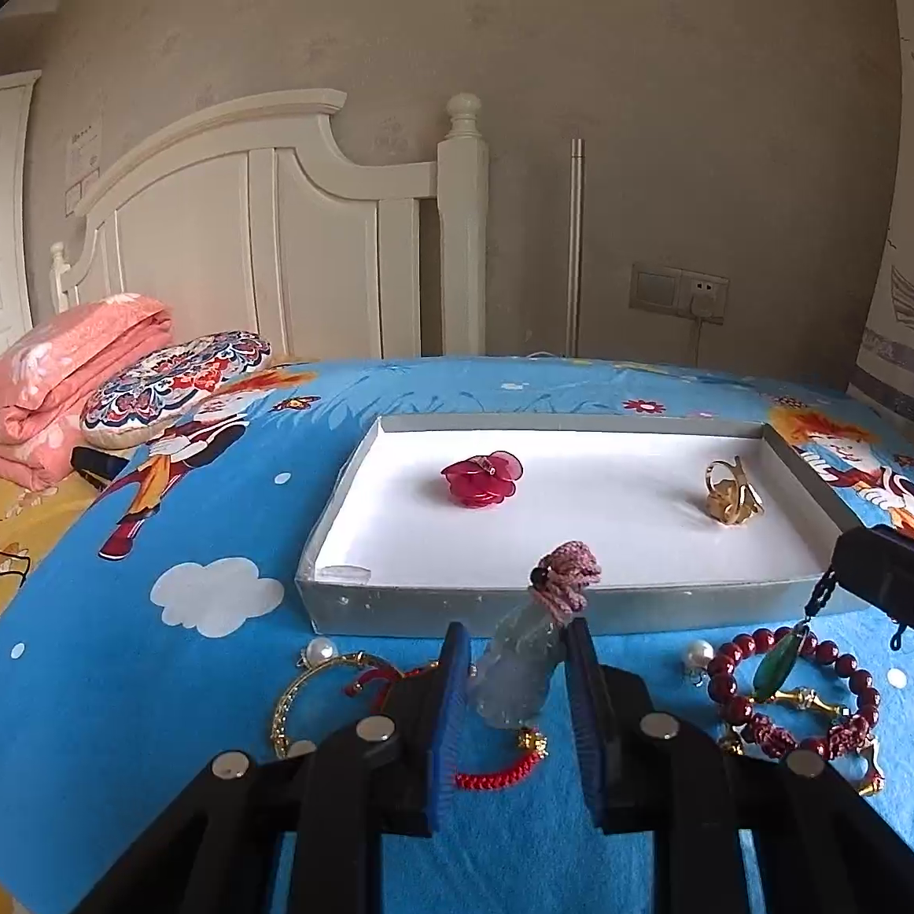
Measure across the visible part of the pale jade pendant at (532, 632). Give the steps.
Real span ≈ 5.8 cm
Edge pixels: (491, 726), (573, 541)
Apparent span = sqrt((573 - 491)^2 + (726 - 541)^2) = 202 px
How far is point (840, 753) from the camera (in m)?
0.142
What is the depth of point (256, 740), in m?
0.157
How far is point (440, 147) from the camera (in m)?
0.641
